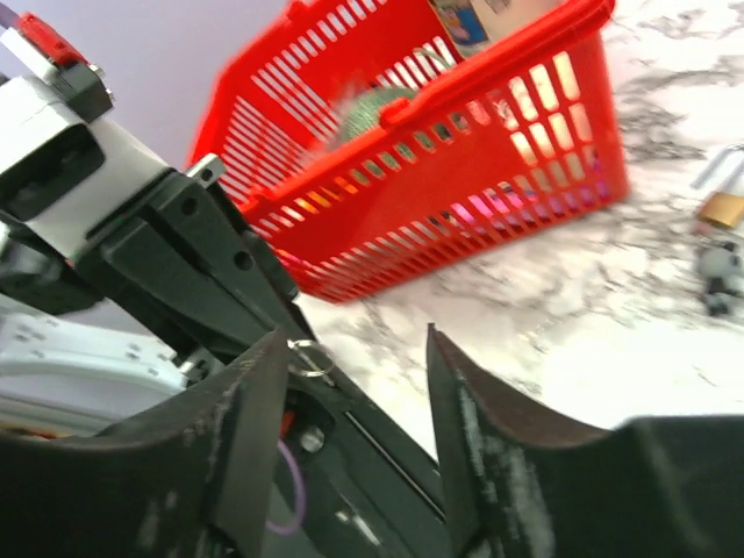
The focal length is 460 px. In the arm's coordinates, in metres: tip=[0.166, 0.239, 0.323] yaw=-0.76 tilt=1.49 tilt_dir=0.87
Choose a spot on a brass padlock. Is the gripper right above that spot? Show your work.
Brass padlock: at (722, 209)
Going straight down, the gripper lands at: (602, 484)
Gap right in the picture ~ 0.154 m
Gap up in the picture ~ 0.191 m
Picture right, in the arm's axes = (cos(yaw), sin(yaw)) = (cos(-0.76), sin(-0.76)) = (0.725, -0.689)
Picture up, in the arm's axes = (-sin(yaw), cos(yaw)) = (0.689, 0.725)
Move = gap right * picture right + gap up * picture up = 0.154 * (0.725, -0.689) + 0.191 * (0.689, 0.725) = (0.243, 0.032) m
Goal = tip + move = (0.166, 0.239) + (0.243, 0.032) = (0.409, 0.271) m
Length of the move = sqrt(0.243**2 + 0.032**2) = 0.245 m
Lined up (within 0.02 m)? 0.245 >= 0.02, so no
